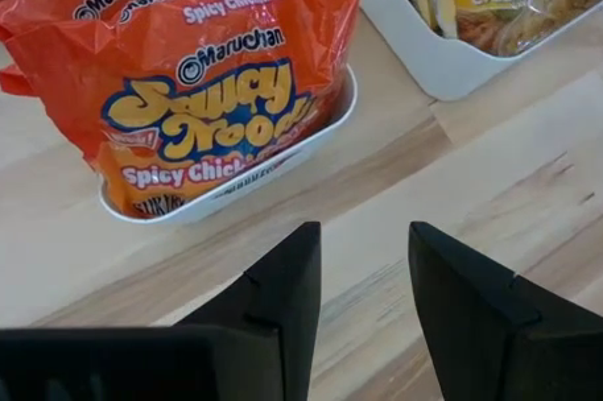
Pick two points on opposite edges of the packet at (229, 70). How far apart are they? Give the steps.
Actual size ≈ 12.8 cm
Edges: (65, 134), (354, 22)
Size in the image = √((354 - 65)² + (134 - 22)²) = 310 px
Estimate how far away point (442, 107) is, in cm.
32.5
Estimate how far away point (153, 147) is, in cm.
17.5
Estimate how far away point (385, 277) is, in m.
0.284
